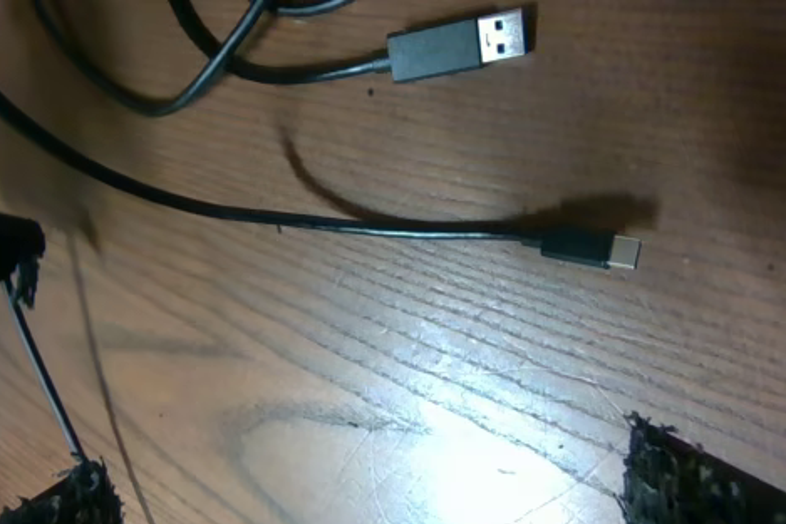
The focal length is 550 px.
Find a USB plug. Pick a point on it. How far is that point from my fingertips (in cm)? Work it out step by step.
Where the fingertips would meet: pixel (350, 498), depth ≈ 9.5 cm
USB plug: pixel (455, 47), depth ≈ 15.8 cm
Forward = object depth - fingertip depth = 15.8 - 9.5 = 6.3 cm
Right of the fingertips ≈ 3.0 cm
Down from the fingertips ≈ -10.8 cm
Straight-line distance = √(forward² + right² + down²) = √(6.3² + 3.0² + (-10.8)²) = 12.9 cm
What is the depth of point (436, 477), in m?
0.193
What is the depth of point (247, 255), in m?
0.215
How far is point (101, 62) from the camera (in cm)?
23.2
